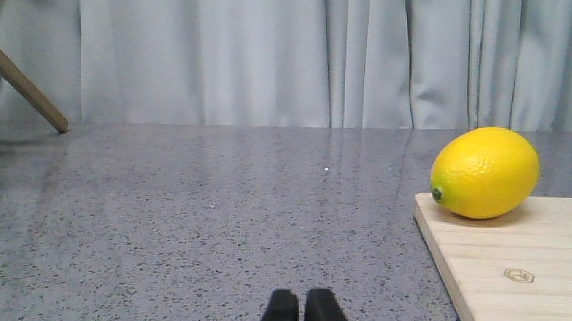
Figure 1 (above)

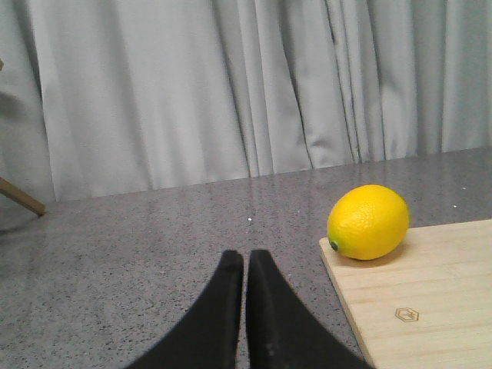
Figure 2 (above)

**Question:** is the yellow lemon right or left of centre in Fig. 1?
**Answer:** right

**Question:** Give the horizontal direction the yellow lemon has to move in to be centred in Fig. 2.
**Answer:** left

